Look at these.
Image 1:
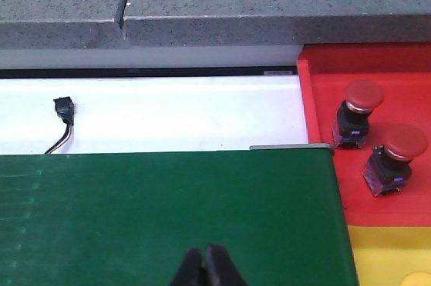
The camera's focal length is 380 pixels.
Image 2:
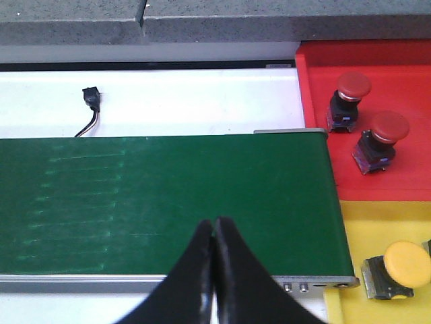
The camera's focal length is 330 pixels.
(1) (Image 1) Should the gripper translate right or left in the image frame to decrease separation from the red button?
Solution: right
